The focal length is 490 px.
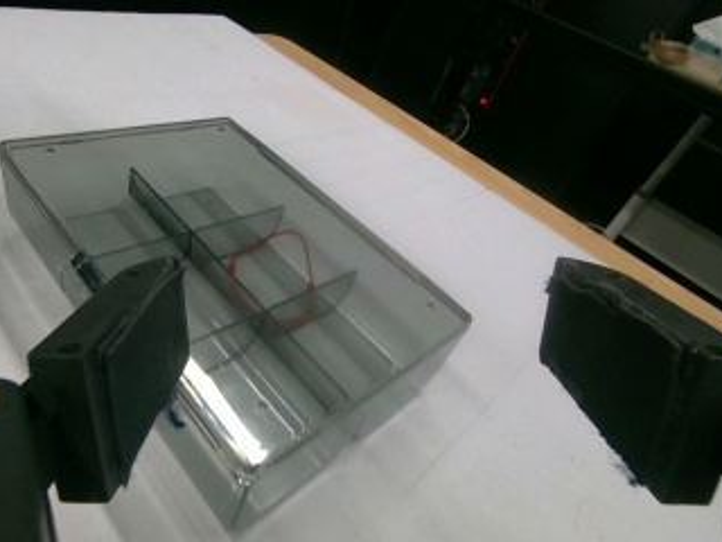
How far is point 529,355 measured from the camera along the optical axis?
285 millimetres

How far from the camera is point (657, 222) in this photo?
1518 mm

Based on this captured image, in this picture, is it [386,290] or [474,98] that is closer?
[386,290]

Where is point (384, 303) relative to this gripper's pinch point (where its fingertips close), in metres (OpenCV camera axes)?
(0.010, 0.010, 0.130)

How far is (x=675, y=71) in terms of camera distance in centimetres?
98.4

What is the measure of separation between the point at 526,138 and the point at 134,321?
1.89 m

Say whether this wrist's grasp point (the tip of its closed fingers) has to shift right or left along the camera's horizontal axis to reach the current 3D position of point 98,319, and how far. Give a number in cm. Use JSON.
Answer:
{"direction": "left", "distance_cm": 3.9}

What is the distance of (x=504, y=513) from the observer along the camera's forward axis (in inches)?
7.99

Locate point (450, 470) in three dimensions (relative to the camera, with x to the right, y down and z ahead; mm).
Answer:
(37, 84, 210)

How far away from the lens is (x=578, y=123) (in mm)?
1592

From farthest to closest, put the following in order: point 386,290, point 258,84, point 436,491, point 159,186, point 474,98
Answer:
1. point 474,98
2. point 258,84
3. point 159,186
4. point 386,290
5. point 436,491

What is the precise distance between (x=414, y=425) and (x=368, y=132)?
0.31 meters

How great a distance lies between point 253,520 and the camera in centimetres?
16.7

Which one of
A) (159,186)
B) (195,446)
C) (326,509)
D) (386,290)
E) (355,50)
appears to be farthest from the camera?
(355,50)

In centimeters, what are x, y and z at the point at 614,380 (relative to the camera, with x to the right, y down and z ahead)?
(4.1, 1.8, 8.1)

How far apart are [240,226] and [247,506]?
0.15m

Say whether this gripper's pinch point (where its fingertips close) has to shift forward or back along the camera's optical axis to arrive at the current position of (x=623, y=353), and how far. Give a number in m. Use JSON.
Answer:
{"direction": "back", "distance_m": 0.033}

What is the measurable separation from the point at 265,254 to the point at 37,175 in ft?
0.39

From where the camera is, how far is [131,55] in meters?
0.42

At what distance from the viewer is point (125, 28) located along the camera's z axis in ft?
1.52

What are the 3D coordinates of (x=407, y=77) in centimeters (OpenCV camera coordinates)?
(13.9, -59.3, 151.6)

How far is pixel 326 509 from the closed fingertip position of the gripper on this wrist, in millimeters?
106

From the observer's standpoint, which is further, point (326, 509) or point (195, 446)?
point (326, 509)

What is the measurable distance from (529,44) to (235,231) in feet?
6.21

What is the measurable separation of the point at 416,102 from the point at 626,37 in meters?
0.61

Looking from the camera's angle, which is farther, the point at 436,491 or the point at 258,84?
the point at 258,84

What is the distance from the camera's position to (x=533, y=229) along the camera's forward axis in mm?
411
